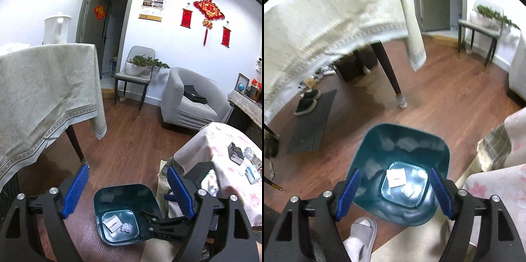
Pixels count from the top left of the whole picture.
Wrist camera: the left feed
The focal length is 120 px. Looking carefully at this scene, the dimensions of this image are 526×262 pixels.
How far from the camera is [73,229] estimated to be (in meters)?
0.432

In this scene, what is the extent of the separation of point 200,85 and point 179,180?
5.486ft

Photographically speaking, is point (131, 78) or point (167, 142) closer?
point (167, 142)

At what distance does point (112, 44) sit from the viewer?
2490mm

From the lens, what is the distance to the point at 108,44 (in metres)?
2.373

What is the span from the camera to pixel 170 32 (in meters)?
1.201

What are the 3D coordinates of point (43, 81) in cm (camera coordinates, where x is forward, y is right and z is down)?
(23.0, -21.2, -12.4)

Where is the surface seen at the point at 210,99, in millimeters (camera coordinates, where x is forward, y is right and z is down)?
(1236, 965, -378)

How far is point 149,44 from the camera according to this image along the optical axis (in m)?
1.373

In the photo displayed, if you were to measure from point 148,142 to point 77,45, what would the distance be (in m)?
0.947

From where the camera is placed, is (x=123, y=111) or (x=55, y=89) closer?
(x=55, y=89)

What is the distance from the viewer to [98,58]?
230.0 centimetres

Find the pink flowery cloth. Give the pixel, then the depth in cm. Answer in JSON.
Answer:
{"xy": [219, 141], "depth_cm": 34.2}

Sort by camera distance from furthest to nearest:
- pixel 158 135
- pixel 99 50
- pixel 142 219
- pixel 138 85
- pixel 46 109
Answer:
pixel 99 50 > pixel 138 85 > pixel 158 135 > pixel 142 219 > pixel 46 109

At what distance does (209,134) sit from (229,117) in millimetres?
1466

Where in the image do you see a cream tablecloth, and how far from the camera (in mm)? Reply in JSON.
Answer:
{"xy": [27, 96], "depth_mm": 197}

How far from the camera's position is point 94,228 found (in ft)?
1.532

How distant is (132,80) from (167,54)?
693 mm

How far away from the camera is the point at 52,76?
0.831 ft
